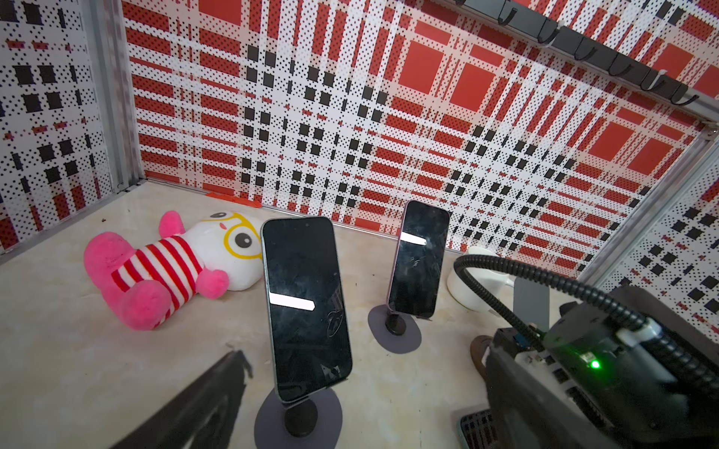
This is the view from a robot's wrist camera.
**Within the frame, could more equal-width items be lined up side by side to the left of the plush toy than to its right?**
no

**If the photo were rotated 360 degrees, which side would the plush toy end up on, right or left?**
left

